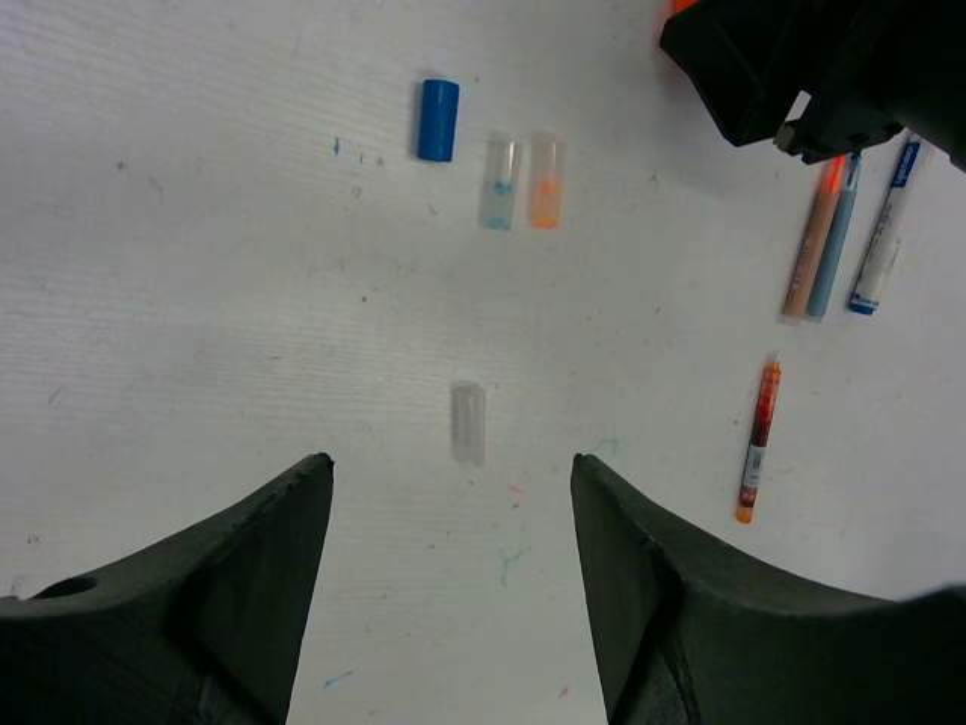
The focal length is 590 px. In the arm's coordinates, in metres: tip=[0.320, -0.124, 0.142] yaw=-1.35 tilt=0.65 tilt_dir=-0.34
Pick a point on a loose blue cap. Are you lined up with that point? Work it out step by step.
Loose blue cap: at (438, 118)
Going straight down, the gripper lands at: (359, 338)
Offset right in the picture ~ 0.034 m
Offset up in the picture ~ 0.093 m
Picture right, in the arm's axes = (cos(yaw), sin(yaw)) = (cos(-1.35), sin(-1.35)) = (0.219, -0.976)
Picture up, in the arm's axes = (-sin(yaw), cos(yaw)) = (0.976, 0.219)
Move = offset right * picture right + offset up * picture up = 0.034 * (0.219, -0.976) + 0.093 * (0.976, 0.219) = (0.098, -0.013) m
New position = tip + move = (0.320, -0.124) + (0.098, -0.013) = (0.418, -0.137) m
Length of the move = sqrt(0.098**2 + (-0.013)**2) = 0.099 m
Lined up (within 0.02 m)? 0.099 >= 0.02, so no
